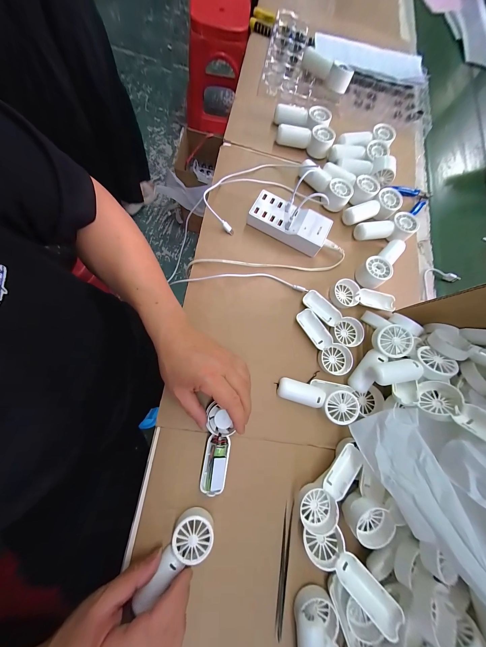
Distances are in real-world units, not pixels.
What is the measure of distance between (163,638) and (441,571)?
0.285 metres

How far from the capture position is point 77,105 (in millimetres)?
624

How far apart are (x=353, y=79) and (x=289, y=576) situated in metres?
0.903

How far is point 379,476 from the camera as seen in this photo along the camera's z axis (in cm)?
23.6

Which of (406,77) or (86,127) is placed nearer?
(406,77)

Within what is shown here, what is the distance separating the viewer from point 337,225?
40.4cm

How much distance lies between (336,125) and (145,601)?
0.840m

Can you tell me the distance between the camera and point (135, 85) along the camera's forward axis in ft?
4.051

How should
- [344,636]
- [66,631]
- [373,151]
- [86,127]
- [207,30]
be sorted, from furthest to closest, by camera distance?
[207,30]
[86,127]
[373,151]
[344,636]
[66,631]

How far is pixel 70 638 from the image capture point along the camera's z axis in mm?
188

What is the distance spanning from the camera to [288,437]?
29.9 centimetres

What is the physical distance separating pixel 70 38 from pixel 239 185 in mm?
634

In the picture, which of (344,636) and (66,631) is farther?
(344,636)

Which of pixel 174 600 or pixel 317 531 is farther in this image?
pixel 317 531

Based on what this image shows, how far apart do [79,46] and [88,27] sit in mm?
49

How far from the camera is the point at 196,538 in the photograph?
24.2 centimetres

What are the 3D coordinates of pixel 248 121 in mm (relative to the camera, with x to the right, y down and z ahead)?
(12, -423, 436)

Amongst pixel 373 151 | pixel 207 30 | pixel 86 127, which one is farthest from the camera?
pixel 207 30

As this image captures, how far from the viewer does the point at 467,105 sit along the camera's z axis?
845mm

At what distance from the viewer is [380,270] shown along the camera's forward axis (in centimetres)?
35.4

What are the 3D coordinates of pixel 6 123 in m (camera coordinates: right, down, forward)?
(-0.218, -0.185, 0.192)

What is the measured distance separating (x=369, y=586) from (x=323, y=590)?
0.185ft

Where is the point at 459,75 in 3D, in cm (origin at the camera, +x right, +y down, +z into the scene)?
(81.4, -93.2, 78.2)
